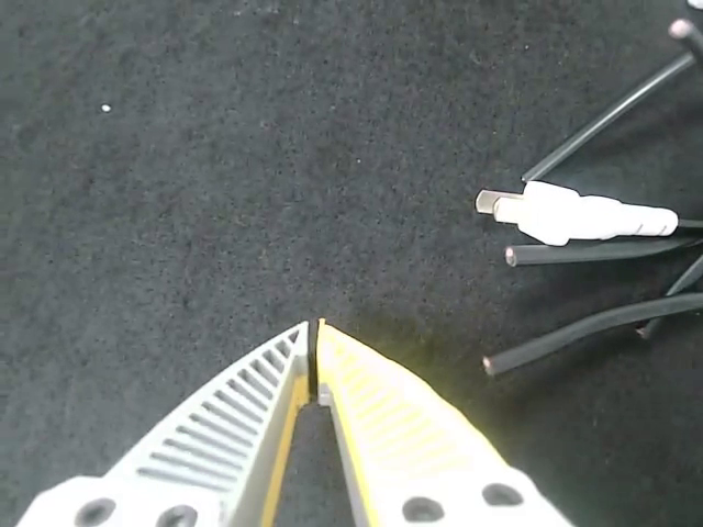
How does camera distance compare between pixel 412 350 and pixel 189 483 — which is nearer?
pixel 189 483

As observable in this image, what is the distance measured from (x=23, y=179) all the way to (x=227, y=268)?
68 millimetres

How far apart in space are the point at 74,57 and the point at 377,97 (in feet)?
0.311

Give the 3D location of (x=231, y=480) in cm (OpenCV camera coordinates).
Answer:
(-1.7, 3.5, 7.9)

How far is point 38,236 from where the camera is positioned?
14.9cm

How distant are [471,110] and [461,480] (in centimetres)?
11.0

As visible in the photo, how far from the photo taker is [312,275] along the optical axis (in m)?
0.145

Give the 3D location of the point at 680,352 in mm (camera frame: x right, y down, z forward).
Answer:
(95, 26, 140)

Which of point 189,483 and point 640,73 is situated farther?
point 640,73

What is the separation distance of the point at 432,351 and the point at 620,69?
102mm

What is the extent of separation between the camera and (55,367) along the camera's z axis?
0.144 metres

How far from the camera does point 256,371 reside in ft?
0.349

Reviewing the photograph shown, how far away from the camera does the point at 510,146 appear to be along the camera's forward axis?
14.9 cm

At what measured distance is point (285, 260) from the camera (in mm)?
146

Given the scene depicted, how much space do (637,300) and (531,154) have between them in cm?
5.1

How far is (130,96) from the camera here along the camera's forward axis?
0.153 meters

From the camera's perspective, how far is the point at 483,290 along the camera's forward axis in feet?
0.471

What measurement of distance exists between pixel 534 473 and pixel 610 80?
4.59 inches

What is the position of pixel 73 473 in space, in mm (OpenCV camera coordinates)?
(-74, 60, 140)

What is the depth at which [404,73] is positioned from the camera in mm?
152
